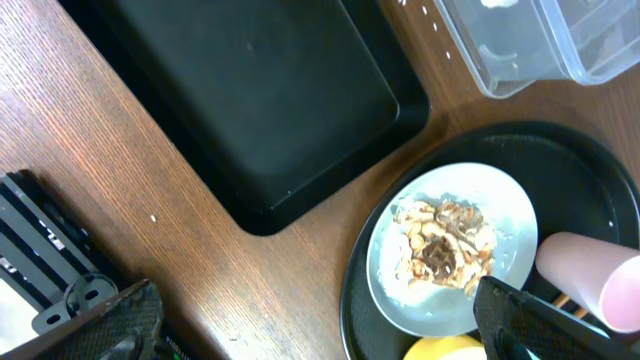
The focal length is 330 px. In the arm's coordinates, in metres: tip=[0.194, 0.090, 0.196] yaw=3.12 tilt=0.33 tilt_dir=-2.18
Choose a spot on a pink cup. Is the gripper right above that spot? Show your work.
Pink cup: at (590, 266)
Spot straight below the gripper: (278, 175)
Gap right in the image ≈ 0.289 m
Gap up in the image ≈ -0.081 m
Image right, in the arm's axes = (cos(yaw), sin(yaw)) = (cos(3.12), sin(3.12)) = (-1.000, 0.022)
Image up, in the arm's axes = (-sin(yaw), cos(yaw)) = (-0.022, -1.000)
Move = gap right × image right + gap up × image up = 0.289 × (-1.000, 0.022) + (-0.081) × (-0.022, -1.000) = (-0.287, 0.087) m
Target = tip + move = (0.194, 0.090) + (-0.287, 0.087) = (-0.093, 0.177) m
Distance to move = √((-0.287)² + 0.087²) = 0.300 m
Lined up (within 0.02 m)? 0.300 ≥ 0.02, so no
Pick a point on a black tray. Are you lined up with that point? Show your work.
Black tray: at (572, 176)
Spot straight below the gripper: (278, 175)
Gap right in the image ≈ 0.322 m
Gap up in the image ≈ -0.006 m
Image right, in the arm's axes = (cos(yaw), sin(yaw)) = (cos(3.12), sin(3.12)) = (-1.000, 0.022)
Image up, in the arm's axes = (-sin(yaw), cos(yaw)) = (-0.022, -1.000)
Move = gap right × image right + gap up × image up = 0.322 × (-1.000, 0.022) + (-0.006) × (-0.022, -1.000) = (-0.322, 0.013) m
Target = tip + move = (0.194, 0.090) + (-0.322, 0.013) = (-0.128, 0.103) m
Distance to move = √((-0.322)² + 0.013²) = 0.322 m
Lined up (within 0.02 m)? 0.322 ≥ 0.02, so no
